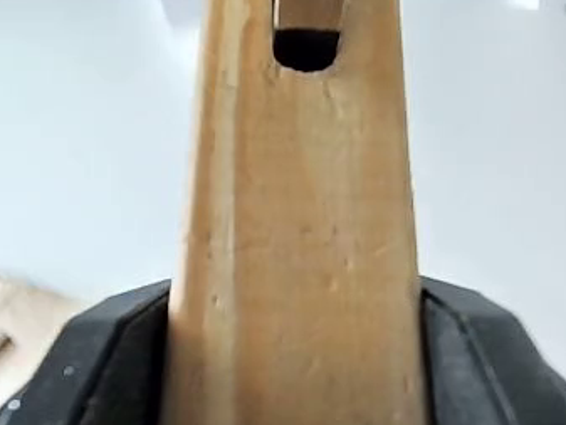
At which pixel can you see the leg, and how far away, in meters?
(298, 316), 0.079 meters

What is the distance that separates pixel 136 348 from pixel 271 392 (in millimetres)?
21

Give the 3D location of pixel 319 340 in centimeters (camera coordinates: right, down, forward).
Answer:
(0.6, 2.0, 7.8)

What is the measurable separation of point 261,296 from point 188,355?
1.4 centimetres

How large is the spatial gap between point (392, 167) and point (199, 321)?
4.3 cm

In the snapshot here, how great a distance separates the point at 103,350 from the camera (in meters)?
0.07

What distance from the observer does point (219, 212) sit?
87 millimetres

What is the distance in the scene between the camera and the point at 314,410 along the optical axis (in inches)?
2.88

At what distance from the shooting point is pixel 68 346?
68 mm

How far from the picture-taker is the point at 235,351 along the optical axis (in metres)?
0.08

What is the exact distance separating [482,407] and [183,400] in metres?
0.04

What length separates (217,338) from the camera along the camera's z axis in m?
0.08

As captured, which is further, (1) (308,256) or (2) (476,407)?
(1) (308,256)

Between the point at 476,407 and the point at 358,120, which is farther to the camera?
the point at 358,120

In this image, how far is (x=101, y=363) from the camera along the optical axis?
0.06 m

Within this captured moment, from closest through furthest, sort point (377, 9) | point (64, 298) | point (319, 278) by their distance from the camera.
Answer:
point (319, 278) → point (377, 9) → point (64, 298)

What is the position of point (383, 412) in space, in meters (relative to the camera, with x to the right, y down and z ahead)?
(0.015, 0.030, 0.073)

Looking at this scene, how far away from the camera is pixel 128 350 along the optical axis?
0.07 meters
